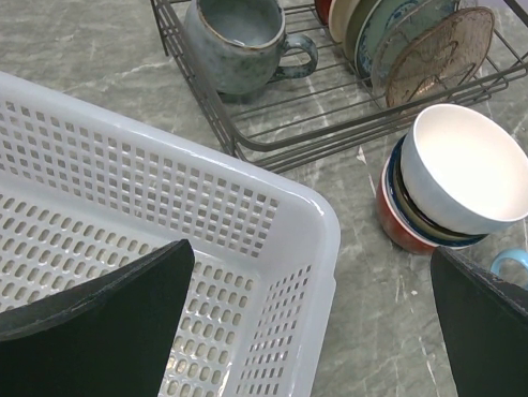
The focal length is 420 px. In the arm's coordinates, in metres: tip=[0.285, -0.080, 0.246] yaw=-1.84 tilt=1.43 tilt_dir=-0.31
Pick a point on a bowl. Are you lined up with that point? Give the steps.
Bowl: at (469, 175)
Spot straight below the gripper: (242, 360)
Error right in the image ~ 0.173 m
Error up in the image ~ 0.152 m
Image right, in the arm's axes = (cos(yaw), sin(yaw)) = (cos(-1.84), sin(-1.84)) = (-0.266, -0.964)
Image up, in the arm's axes = (-sin(yaw), cos(yaw)) = (0.964, -0.266)
Move = error right * image right + error up * image up = 0.173 * (-0.266, -0.964) + 0.152 * (0.964, -0.266) = (0.101, -0.207) m
Goal = tip + move = (0.285, -0.080) + (0.101, -0.207) = (0.386, -0.287) m
Length of the move = sqrt(0.101**2 + (-0.207)**2) = 0.230 m
Lined up (within 0.02 m)? 0.230 >= 0.02, so no
